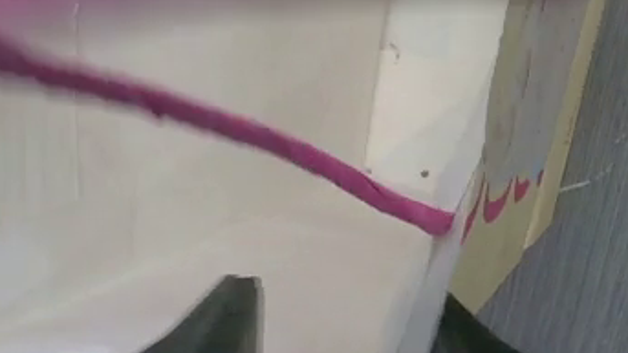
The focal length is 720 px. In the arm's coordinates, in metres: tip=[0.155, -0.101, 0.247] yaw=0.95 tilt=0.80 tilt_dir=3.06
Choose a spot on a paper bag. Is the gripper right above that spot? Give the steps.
Paper bag: at (66, 224)
Spot straight below the gripper: (554, 158)
Gap right in the picture ≈ -0.091 m
Gap up in the picture ≈ 0.002 m
Picture right, in the arm's axes = (cos(yaw), sin(yaw)) = (cos(0.95), sin(0.95)) = (0.582, 0.813)
Picture up, in the arm's axes = (-sin(yaw), cos(yaw)) = (-0.813, 0.582)
Move = gap right × picture right + gap up × picture up = -0.091 × (0.582, 0.813) + 0.002 × (-0.813, 0.582) = (-0.055, -0.073) m
New position = tip + move = (0.155, -0.101) + (-0.055, -0.073) = (0.100, -0.174) m
Distance to move = √((-0.055)² + (-0.073)²) = 0.091 m
Lined up (within 0.02 m)? 0.091 ≥ 0.02, so no
